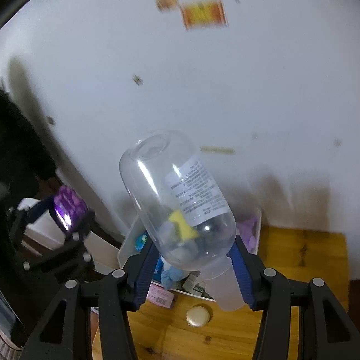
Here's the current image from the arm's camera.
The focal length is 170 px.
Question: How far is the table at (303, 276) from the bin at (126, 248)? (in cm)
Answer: 46.8

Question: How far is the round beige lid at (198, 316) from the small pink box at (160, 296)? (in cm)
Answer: 10.4

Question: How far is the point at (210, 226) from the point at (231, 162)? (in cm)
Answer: 25.1

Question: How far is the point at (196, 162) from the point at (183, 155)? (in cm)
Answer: 0.9

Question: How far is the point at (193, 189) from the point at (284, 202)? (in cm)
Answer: 33.7

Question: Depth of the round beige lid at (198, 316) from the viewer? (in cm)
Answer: 29.6

